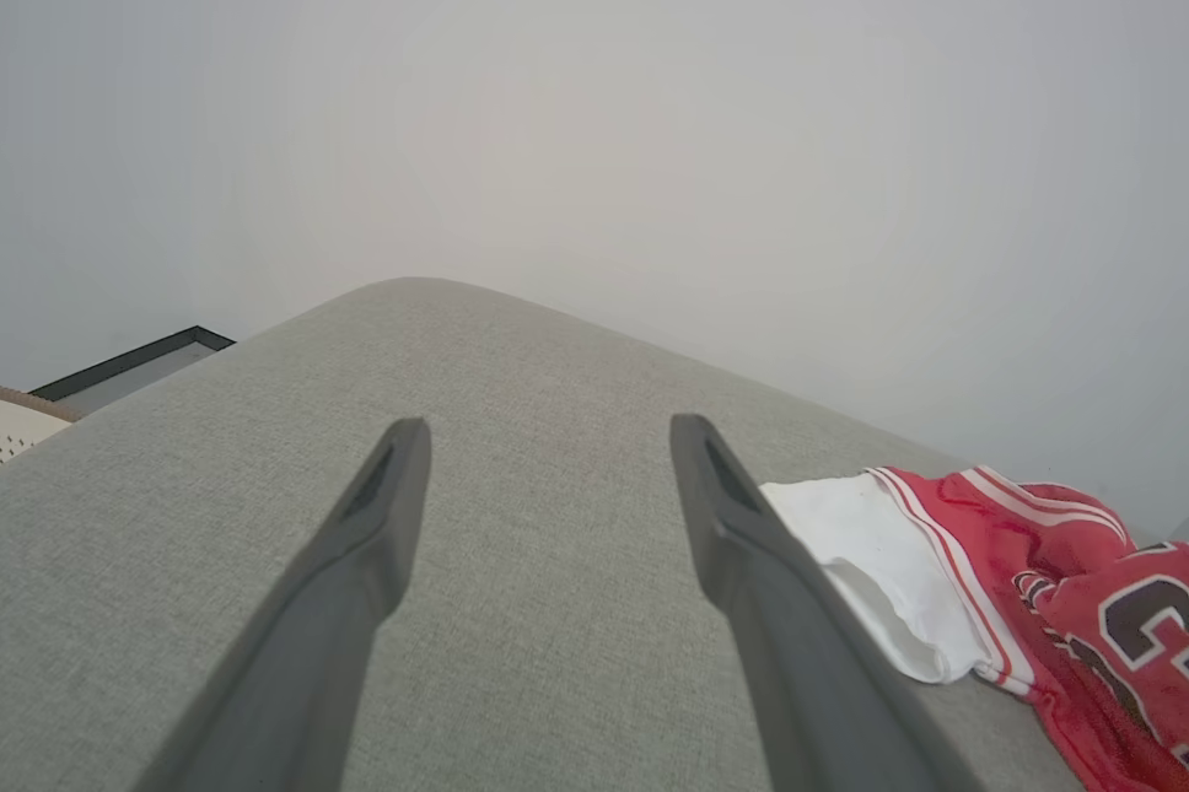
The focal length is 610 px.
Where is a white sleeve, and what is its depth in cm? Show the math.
Pixel: (869, 544)
Edges: (816, 480), (965, 674)
Size in the image = √((965 − 816)² + (674 − 480)²) = 245 px
Actual size ≈ 11.9 cm
Depth = focal length × actual size ÷ size in the image = 610 × 11.9 ÷ 245 = 29.6 cm
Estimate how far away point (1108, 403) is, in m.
0.608
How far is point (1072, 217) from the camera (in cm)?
54.4
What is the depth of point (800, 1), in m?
0.532
